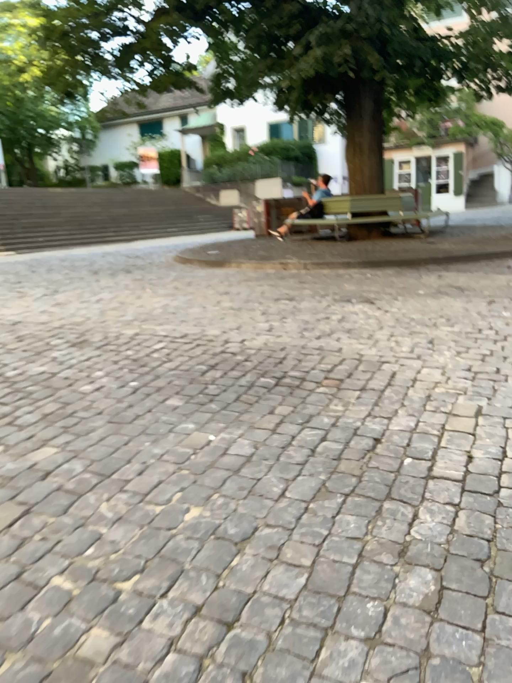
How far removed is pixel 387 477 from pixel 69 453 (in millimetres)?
1410

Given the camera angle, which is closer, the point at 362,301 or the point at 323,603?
the point at 323,603

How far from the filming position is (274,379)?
344 cm

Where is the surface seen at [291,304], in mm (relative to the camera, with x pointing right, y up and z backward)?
(307, 255, -4895)

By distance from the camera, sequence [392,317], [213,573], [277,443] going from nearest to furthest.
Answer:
[213,573] < [277,443] < [392,317]

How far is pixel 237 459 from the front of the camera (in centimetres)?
250

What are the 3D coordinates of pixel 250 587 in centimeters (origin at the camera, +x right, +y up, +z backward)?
(-1, -77, -174)

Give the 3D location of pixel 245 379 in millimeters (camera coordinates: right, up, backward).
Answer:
(-58, -271, -3457)

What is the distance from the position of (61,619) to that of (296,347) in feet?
8.47

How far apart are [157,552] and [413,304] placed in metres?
3.34

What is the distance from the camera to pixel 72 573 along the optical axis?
5.95 ft

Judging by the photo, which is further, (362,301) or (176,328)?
(362,301)

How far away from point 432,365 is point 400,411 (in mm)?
756

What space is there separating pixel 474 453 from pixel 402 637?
1155mm

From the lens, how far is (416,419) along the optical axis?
282 centimetres

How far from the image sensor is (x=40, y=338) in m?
4.59

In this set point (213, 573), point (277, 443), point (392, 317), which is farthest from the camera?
point (392, 317)

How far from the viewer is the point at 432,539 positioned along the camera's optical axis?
1.94 m

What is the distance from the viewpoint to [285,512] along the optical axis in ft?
6.88

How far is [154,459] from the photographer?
2529mm

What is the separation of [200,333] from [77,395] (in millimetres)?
1211

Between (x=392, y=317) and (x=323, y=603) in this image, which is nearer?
(x=323, y=603)

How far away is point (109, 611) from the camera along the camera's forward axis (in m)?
1.66
